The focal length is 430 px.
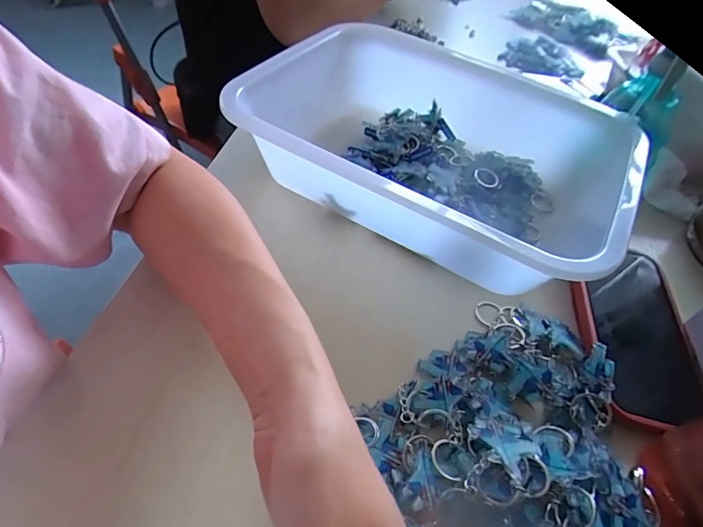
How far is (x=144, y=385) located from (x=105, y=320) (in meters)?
0.053

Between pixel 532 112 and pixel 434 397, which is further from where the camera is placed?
pixel 532 112

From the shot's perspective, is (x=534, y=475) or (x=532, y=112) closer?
(x=534, y=475)

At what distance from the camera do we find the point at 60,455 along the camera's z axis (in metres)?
0.252

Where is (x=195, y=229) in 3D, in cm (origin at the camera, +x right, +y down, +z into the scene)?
(-9.3, -2.1, 25.6)

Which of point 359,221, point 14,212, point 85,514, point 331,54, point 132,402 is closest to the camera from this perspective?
point 14,212

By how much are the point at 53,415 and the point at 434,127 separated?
0.425 metres

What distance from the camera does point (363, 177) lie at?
0.306 m

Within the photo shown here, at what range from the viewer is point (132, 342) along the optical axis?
0.288 m

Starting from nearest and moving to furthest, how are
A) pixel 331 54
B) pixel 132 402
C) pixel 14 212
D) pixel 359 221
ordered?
pixel 14 212 < pixel 132 402 < pixel 359 221 < pixel 331 54

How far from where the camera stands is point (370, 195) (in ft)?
1.024

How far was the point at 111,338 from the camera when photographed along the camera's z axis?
0.287m

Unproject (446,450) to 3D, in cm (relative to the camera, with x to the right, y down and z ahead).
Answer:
(5.9, 11.5, 26.6)

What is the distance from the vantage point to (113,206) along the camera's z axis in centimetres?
26.3

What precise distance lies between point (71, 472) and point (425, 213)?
26.7 cm

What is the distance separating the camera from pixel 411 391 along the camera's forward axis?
0.958 ft

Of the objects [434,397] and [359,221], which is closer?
[434,397]

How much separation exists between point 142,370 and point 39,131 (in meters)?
0.152

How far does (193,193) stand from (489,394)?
0.779 ft

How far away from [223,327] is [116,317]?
108 mm

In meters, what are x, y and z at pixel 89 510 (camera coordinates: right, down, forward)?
(-0.149, 0.141, 0.245)

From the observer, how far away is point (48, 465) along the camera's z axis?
9.73 inches

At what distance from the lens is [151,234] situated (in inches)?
11.19
